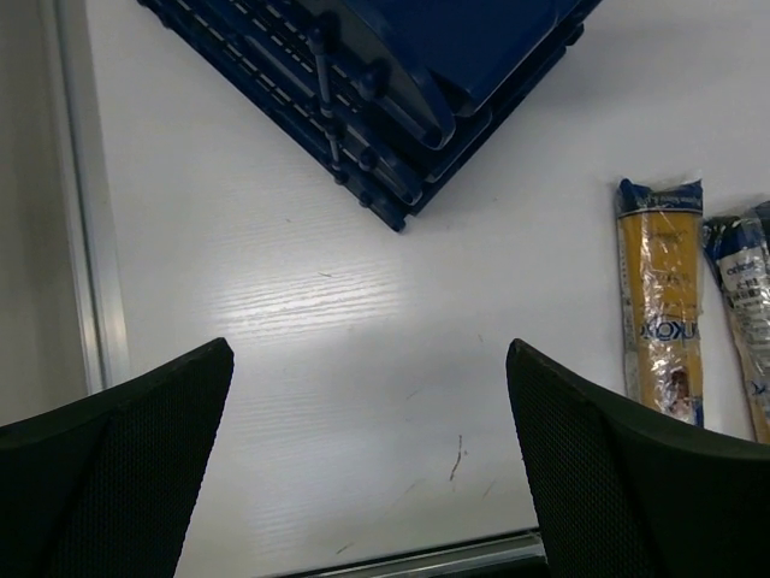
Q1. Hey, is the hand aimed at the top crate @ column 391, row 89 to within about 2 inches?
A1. yes

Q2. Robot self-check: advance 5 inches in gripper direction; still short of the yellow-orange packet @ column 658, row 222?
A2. yes

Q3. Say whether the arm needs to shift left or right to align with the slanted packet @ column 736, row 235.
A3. right

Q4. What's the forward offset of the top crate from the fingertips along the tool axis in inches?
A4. 4.5 inches

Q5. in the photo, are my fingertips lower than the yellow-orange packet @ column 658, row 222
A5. yes

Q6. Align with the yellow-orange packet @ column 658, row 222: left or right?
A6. right

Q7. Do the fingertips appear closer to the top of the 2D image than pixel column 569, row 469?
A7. yes

